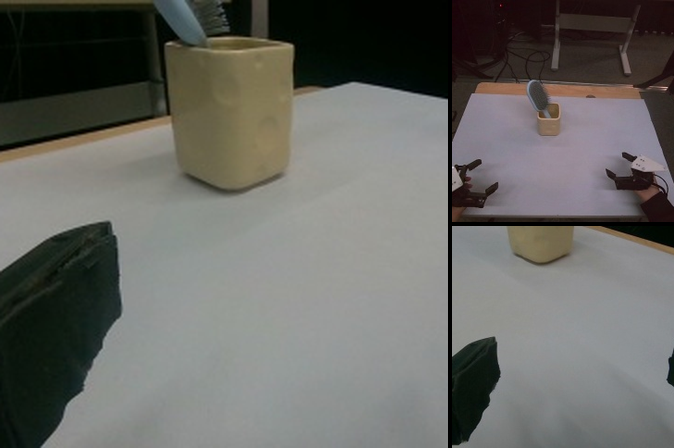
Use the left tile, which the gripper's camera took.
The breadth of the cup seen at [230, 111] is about 99 mm.
